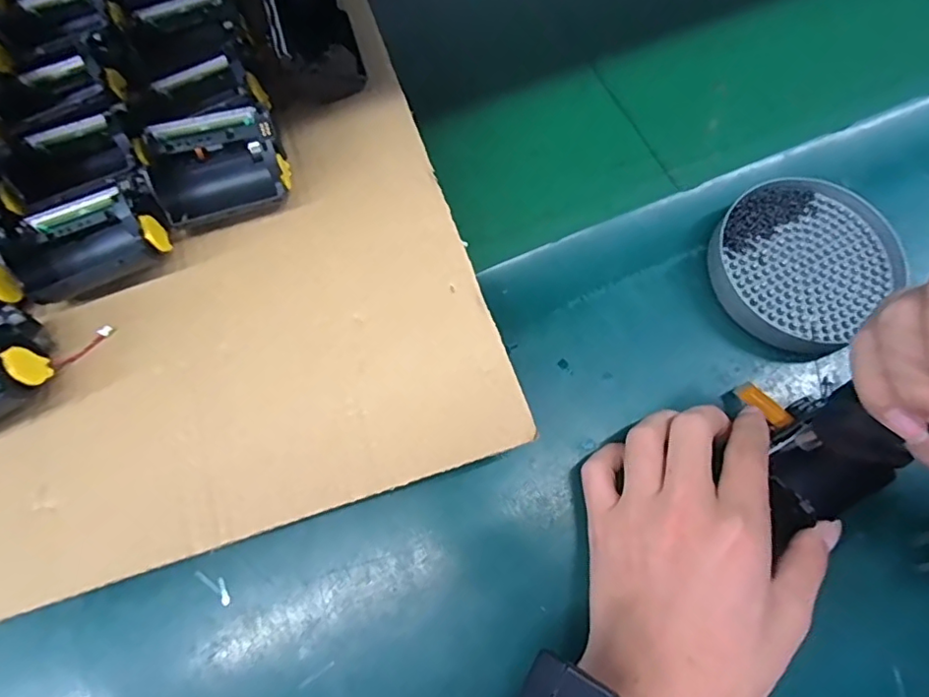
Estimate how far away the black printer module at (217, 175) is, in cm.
30.7
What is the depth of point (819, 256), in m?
0.345
